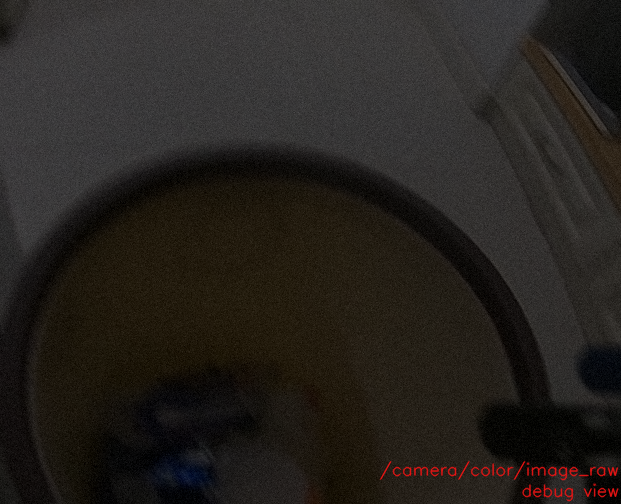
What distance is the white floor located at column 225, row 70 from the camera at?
Maybe 1.155 m.
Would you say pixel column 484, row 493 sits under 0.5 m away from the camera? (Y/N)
Y.
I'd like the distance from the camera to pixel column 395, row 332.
About 0.357 m.
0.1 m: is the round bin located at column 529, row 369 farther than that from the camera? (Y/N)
Y.
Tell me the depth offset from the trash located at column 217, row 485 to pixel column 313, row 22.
Pixel column 313, row 22 sits 0.999 m further back.
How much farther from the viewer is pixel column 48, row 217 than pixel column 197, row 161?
It's 0.555 m farther away.
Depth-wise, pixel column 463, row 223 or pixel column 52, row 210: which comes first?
It looks like pixel column 52, row 210 is nearer.
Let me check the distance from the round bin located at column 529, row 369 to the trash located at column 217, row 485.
They're about 0.228 m apart.
